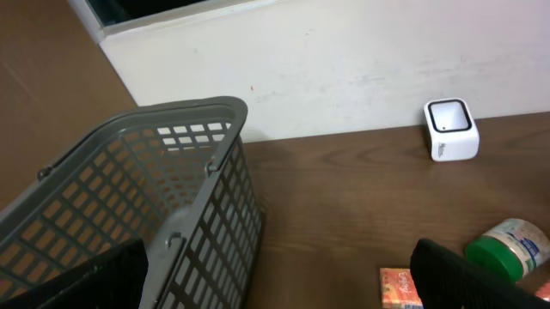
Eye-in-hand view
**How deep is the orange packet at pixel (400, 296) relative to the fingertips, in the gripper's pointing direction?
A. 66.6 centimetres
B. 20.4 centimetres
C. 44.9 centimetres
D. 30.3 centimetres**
B. 20.4 centimetres

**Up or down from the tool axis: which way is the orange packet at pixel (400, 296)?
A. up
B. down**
B. down

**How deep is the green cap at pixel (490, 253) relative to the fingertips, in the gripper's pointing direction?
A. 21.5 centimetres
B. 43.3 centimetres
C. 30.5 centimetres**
A. 21.5 centimetres

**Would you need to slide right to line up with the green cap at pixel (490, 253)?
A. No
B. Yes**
B. Yes

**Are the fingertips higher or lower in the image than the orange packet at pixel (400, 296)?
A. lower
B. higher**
B. higher

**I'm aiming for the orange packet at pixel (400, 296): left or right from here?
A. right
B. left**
A. right

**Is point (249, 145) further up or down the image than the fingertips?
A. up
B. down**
A. up

